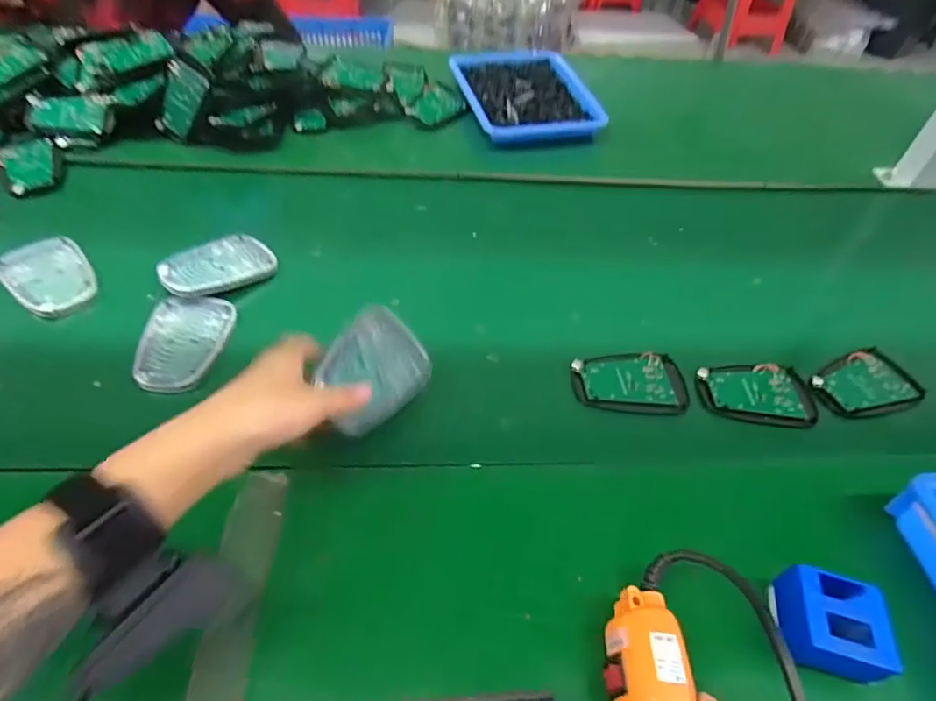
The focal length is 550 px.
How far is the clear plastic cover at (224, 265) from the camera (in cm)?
53.7
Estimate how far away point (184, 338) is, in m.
0.472
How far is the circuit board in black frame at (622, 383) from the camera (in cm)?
48.5
